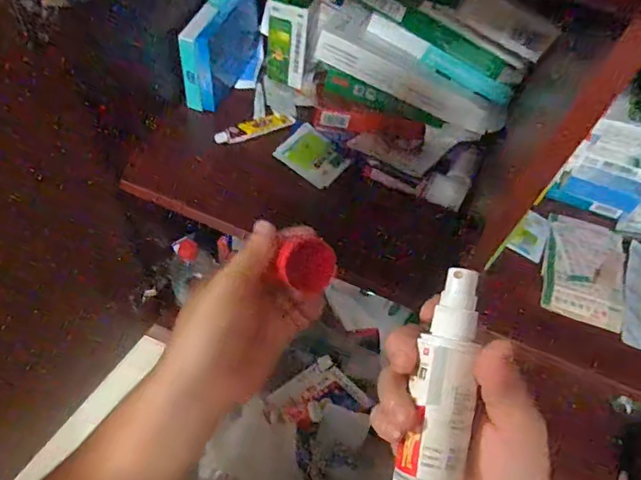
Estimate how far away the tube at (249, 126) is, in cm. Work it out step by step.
Opposite edges: (214, 141), (293, 116)
Physical span ≈ 10.5 cm
Span in the image = √((293 − 214)² + (141 − 116)²) = 83 px
Focal length ≈ 490 px
Distance from the camera = focal length × physical span / span in the image = 490 × 10.5 / 83 = 62.0 cm
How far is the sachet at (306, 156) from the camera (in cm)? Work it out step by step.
Opposite edges: (287, 137), (339, 176)
Physical span ≈ 8.0 cm
Span in the image = √((339 − 287)² + (176 − 137)²) = 65 px
Distance from the camera = focal length × physical span / span in the image = 490 × 8.0 / 65 = 60.3 cm
